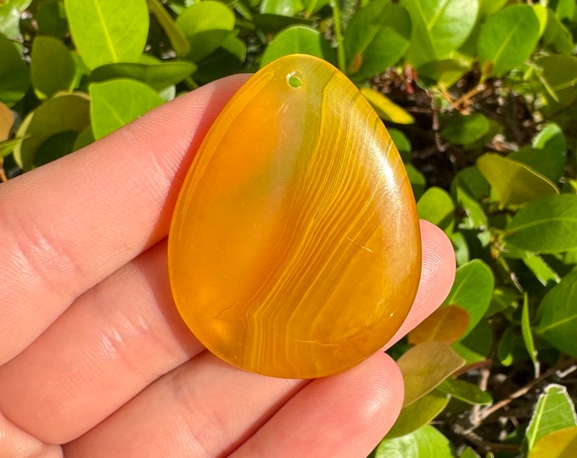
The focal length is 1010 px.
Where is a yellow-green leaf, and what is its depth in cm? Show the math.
Location: (514, 180)
Edge pixels: (477, 164), (557, 193)
Apparent size = sqrt((557 - 477)^2 + (193 - 164)^2) = 85 px
Real size ≈ 2.6 cm
Depth = focal length * real size / apparent size = 1010 * 2.6 / 85 = 30.9 cm
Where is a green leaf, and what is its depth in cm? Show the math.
Location: (147, 72)
Edge pixels: (91, 73), (195, 69)
Apparent size = sqrt((195 - 91)^2 + (73 - 69)^2) = 104 px
Real size ≈ 3.0 cm
Depth = focal length * real size / apparent size = 1010 * 3.0 / 104 = 29.1 cm
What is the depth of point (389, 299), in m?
0.283
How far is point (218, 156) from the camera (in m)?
0.276
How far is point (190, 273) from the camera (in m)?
0.283
